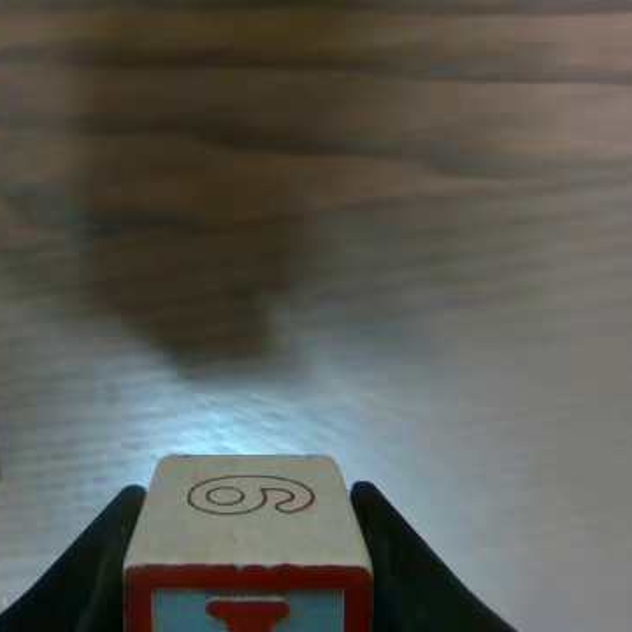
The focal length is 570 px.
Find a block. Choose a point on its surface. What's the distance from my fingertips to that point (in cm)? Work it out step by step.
Where the fingertips would meet: pixel (232, 518), depth ≈ 9.5 cm
Block: pixel (246, 560), depth ≈ 6.8 cm
Ahead = object depth - fingertip depth = 6.8 - 9.5 = -2.7 cm
Right of the fingertips ≈ 0.2 cm
Down from the fingertips ≈ -0.5 cm
Distance = √(ahead² + right² + down²) = √((-2.7)² + 0.2² + (-0.5)²) = 2.8 cm
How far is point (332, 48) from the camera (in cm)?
12.1
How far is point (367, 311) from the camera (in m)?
0.133
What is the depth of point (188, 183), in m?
0.125
